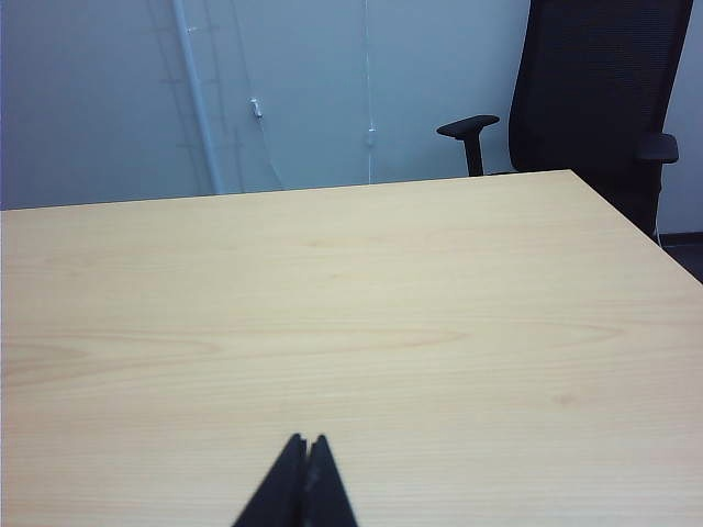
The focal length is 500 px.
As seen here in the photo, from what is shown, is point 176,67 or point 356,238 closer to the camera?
point 356,238

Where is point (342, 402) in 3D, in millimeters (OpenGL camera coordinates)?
(-10, -93, -330)

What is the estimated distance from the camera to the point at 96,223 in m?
0.674

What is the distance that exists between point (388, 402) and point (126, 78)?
183.8 cm

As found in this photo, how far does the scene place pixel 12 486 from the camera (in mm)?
291

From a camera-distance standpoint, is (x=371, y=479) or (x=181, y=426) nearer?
(x=371, y=479)

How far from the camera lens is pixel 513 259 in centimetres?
48.5

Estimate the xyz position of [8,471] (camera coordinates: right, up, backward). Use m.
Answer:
(-0.212, -0.127, -0.301)

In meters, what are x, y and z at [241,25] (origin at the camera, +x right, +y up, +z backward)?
(-0.393, 0.795, -1.689)

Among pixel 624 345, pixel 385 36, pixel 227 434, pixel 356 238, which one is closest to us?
pixel 227 434

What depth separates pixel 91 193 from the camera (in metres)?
1.998

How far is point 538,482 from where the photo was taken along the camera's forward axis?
0.265m

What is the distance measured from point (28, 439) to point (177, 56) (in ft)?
5.560

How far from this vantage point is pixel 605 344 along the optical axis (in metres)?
0.361

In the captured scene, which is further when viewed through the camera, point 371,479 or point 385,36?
point 385,36

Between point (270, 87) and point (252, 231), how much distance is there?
1325 mm

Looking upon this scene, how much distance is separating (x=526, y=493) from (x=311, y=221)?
42.4 centimetres

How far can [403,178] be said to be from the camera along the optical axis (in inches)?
75.46

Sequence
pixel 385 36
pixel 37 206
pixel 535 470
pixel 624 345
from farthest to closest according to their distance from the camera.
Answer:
pixel 37 206
pixel 385 36
pixel 624 345
pixel 535 470

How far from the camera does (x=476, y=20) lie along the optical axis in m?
1.652

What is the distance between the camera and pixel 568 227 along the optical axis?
21.20 inches

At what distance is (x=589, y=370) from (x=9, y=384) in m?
0.421

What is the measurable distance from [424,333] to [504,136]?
5.203 feet
